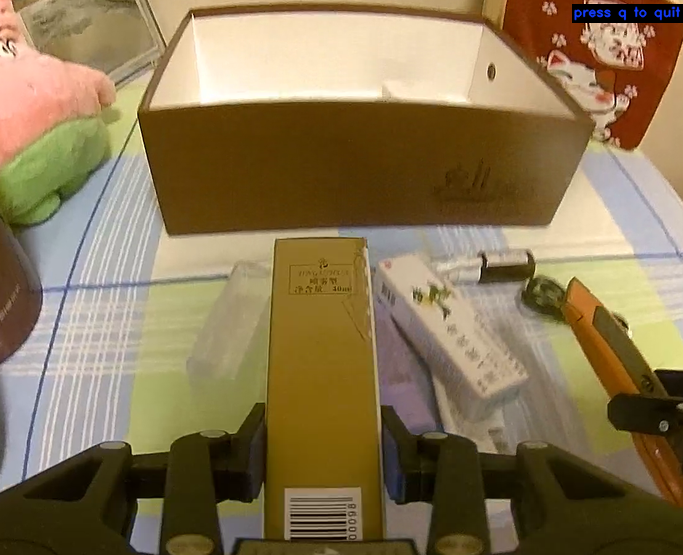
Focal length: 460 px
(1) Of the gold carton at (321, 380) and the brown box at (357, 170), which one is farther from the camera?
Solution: brown box
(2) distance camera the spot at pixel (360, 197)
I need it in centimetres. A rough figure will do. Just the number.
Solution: 35
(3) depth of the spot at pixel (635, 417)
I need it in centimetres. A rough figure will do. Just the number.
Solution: 18
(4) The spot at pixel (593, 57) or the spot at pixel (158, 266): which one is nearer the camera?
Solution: spot at pixel (158, 266)
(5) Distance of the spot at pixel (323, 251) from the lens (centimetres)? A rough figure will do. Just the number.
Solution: 16
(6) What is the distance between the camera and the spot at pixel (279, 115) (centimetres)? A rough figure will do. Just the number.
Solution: 28
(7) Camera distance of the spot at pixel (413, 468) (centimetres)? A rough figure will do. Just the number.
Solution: 10
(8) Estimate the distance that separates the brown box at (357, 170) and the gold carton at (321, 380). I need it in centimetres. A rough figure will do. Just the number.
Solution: 22
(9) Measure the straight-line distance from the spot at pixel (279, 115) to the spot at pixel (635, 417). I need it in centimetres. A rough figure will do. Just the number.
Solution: 27
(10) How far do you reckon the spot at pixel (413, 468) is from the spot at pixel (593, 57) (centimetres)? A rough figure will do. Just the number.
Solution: 55
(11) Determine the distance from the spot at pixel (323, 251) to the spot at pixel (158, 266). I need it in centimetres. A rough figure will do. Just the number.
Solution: 22
